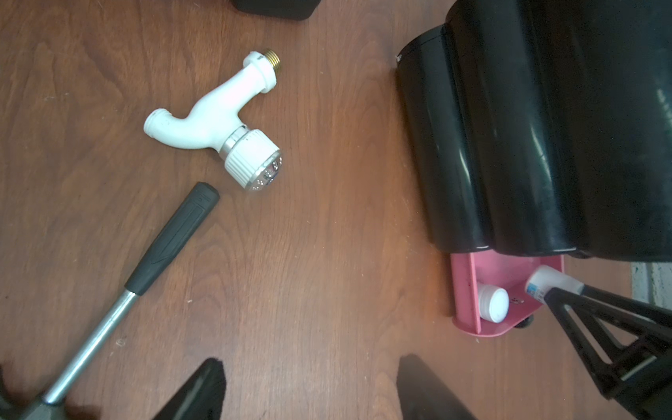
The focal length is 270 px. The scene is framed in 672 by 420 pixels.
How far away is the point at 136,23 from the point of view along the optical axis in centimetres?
17.6

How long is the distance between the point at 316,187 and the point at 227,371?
152 millimetres

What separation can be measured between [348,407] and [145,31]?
0.324 m

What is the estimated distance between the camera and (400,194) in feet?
0.933

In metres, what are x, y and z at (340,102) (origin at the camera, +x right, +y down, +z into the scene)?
(0.003, -0.097, 0.258)

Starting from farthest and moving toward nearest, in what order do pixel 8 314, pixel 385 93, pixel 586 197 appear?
1. pixel 385 93
2. pixel 586 197
3. pixel 8 314

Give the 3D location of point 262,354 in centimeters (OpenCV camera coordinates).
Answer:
(-5.8, 10.6, 20.2)

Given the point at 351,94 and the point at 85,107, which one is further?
the point at 351,94

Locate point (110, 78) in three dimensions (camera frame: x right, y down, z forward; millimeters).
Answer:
(-151, -82, 166)

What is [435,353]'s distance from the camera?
29.1 centimetres

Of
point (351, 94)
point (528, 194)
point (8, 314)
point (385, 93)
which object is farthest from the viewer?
point (385, 93)

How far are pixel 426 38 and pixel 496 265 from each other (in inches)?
9.79

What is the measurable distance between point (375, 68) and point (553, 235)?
0.209 m

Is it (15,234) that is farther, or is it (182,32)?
(182,32)

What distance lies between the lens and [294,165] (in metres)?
0.228

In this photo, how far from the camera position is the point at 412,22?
1.039ft

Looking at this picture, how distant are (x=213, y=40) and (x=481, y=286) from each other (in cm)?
33.3

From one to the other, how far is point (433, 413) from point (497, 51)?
0.736 feet

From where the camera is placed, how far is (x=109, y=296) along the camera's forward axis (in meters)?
0.157

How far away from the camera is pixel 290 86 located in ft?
0.761

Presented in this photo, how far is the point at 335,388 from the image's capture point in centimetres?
23.1

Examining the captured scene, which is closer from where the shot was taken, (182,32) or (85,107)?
(85,107)

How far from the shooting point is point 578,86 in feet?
0.565
